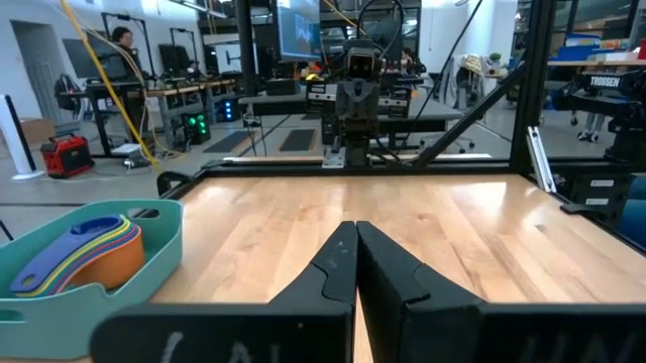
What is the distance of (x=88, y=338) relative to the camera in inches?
11.41

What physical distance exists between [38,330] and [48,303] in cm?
3.3

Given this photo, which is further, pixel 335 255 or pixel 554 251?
pixel 554 251

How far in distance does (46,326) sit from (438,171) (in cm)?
68.3

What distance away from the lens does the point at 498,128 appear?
3.973 metres

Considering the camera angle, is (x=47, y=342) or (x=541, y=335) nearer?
(x=541, y=335)

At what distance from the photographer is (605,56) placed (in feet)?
11.998

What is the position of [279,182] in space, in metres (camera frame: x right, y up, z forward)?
(-0.104, 0.006, 0.735)

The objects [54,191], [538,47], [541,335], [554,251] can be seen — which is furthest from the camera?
[54,191]

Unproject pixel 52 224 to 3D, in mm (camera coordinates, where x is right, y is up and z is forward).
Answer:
(-321, -47, 381)

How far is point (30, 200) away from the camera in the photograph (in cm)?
301.4

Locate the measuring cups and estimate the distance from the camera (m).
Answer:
(86, 255), 0.337 m

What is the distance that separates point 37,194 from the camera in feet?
10.342

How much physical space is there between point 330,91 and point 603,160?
24.72 inches

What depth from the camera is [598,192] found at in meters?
0.697

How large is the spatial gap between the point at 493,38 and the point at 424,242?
5.135 meters

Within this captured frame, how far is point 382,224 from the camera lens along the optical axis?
521 mm

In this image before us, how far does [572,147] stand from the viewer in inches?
134.91
